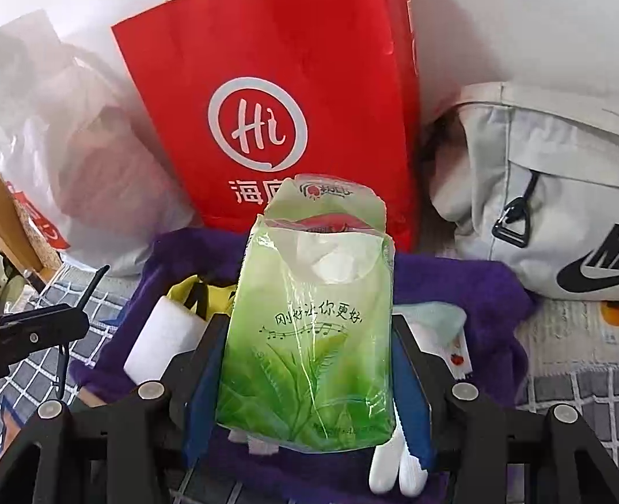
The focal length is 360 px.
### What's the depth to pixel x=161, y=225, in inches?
I'd say 14.6 in.

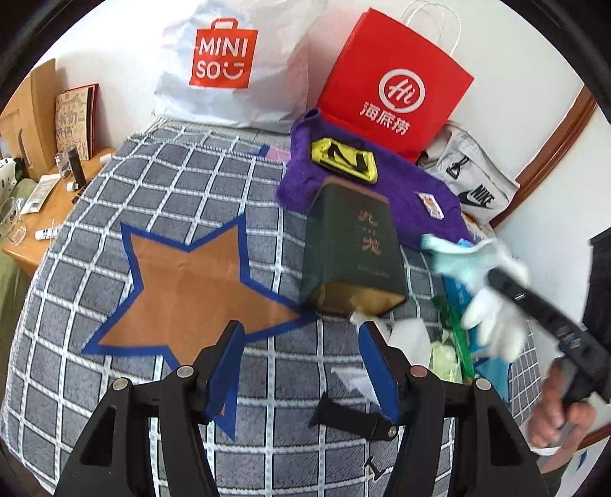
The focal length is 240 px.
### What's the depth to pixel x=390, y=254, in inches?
I'd say 7.4 in.

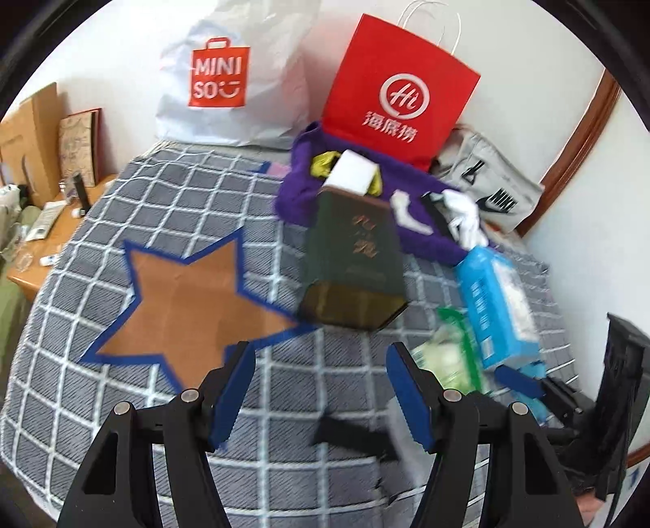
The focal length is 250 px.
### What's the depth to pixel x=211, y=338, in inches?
I'd say 6.9 in.

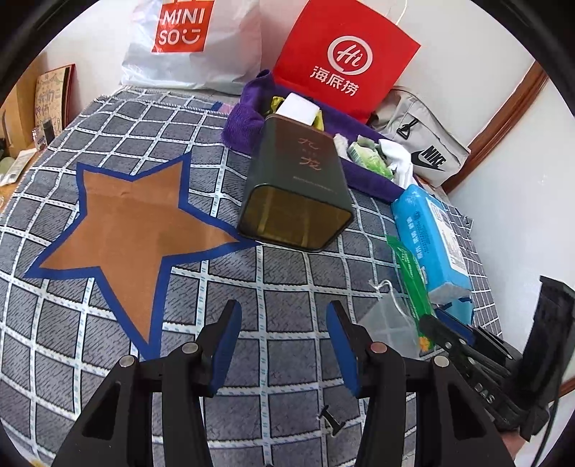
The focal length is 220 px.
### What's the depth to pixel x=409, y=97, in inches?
I'd say 13.6 in.

